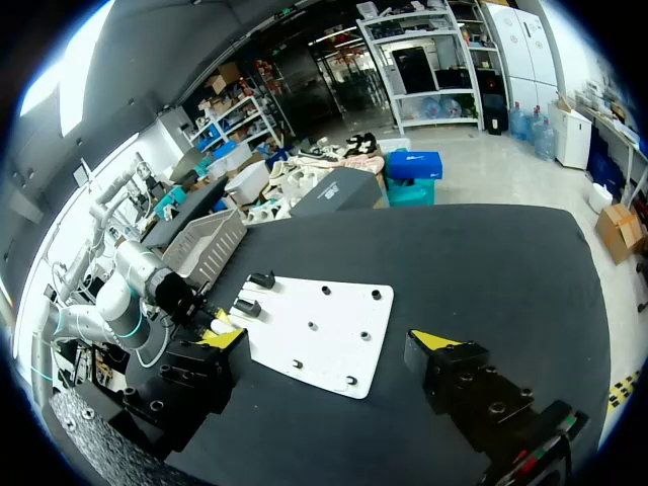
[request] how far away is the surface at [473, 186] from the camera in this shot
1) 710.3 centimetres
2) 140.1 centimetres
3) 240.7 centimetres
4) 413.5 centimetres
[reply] 2
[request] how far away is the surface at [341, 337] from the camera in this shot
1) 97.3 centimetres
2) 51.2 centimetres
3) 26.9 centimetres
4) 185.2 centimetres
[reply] 3
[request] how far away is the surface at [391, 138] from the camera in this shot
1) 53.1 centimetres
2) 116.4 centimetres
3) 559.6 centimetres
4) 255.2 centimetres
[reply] 4
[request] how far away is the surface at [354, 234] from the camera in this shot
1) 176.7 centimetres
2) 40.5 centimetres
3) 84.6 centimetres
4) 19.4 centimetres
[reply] 2
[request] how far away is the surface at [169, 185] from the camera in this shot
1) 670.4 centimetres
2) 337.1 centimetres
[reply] 2
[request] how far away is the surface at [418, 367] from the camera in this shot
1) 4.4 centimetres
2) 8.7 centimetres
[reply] 2
